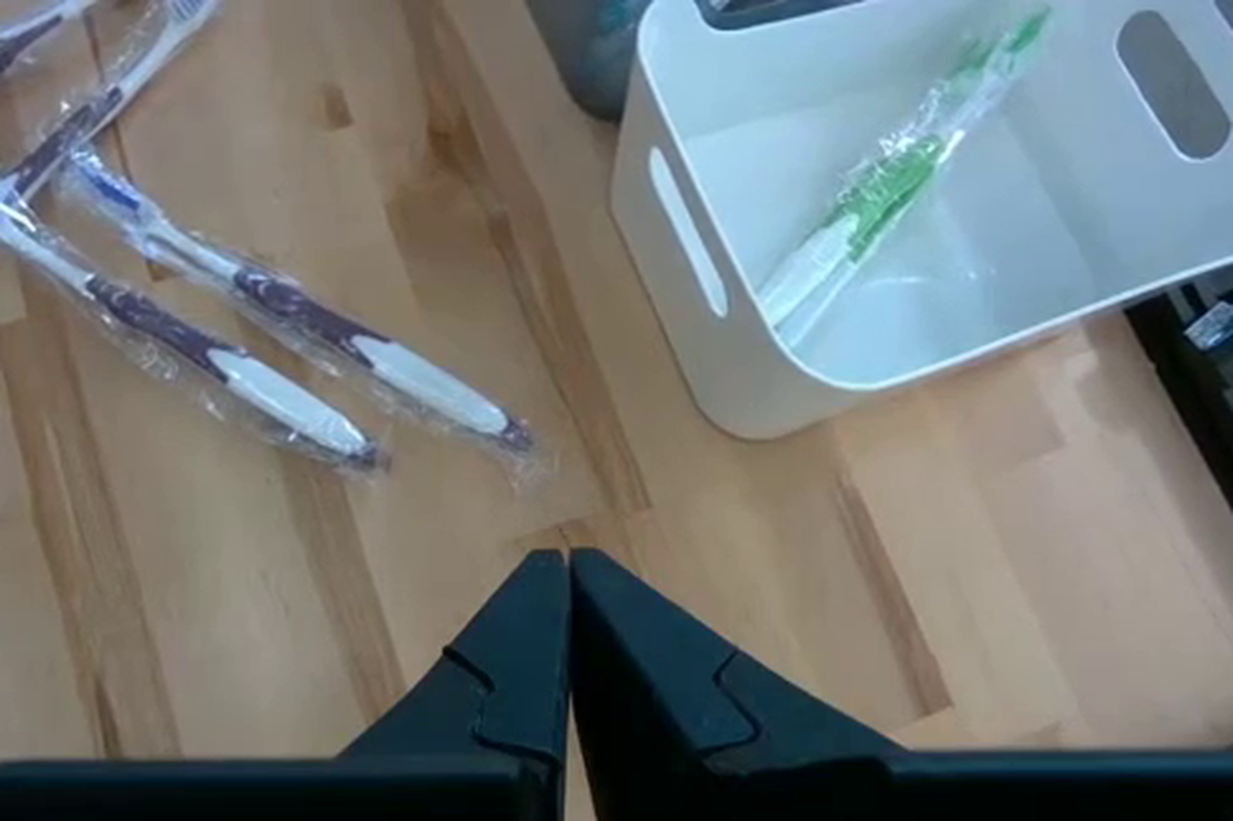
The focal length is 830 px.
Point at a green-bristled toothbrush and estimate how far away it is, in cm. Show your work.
Pixel: (891, 181)
Opposite edges: (882, 146), (929, 185)
Span in pixels = √((929 − 882)² + (185 − 146)²) = 61 px
True span ≈ 2.3 cm
Depth = focal length × true span ÷ span in pixels = 830 × 2.3 ÷ 61 = 31.3 cm
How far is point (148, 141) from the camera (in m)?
0.31
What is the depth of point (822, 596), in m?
0.29
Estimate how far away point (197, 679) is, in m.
0.26
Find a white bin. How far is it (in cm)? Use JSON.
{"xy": [1076, 217], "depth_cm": 32.5}
